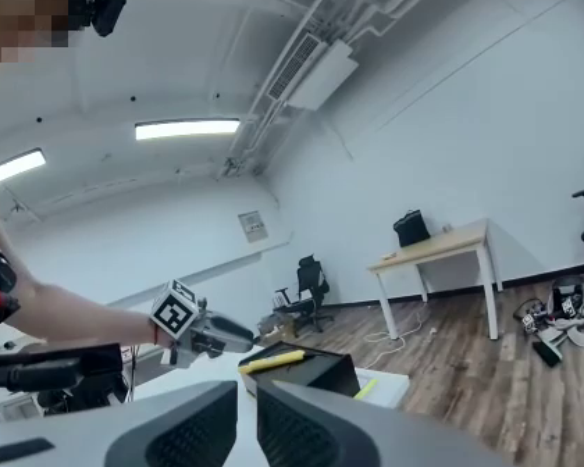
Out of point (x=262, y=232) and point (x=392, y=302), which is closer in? Point (x=392, y=302)
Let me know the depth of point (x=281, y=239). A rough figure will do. 3.9 m
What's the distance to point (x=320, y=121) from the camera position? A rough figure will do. 3.0 m
